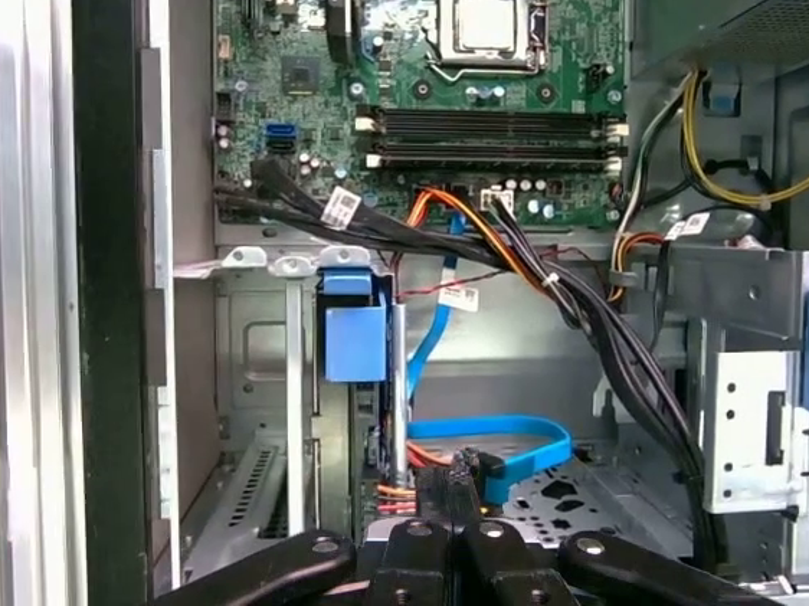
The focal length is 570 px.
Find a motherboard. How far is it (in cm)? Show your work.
Position in the image: (402, 55)
Endpoints: (216, 71), (624, 71)
Size in the image = 624 - 216 = 408 px
Physical size ~ 24.2 cm
Distance from the camera = focal length * physical size / size in the image = 570 * 24.2 / 408 = 33.8 cm
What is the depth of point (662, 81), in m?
0.358
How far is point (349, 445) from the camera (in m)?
0.209
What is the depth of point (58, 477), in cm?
34.7
